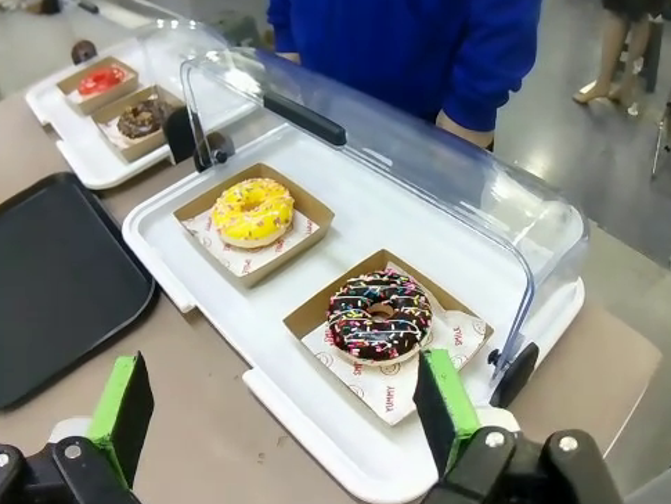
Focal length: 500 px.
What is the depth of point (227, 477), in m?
0.370
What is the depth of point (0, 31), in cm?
390.1
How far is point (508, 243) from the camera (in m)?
0.297
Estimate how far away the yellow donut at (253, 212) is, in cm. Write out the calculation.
Physical size ≈ 8.9 cm
Edge pixels: (217, 231), (289, 195)
Size in pixels = √((289 - 217)² + (231 - 195)²) = 80 px
Distance = focal length × physical size / size in pixels = 500 × 8.9 / 80 = 55.6 cm
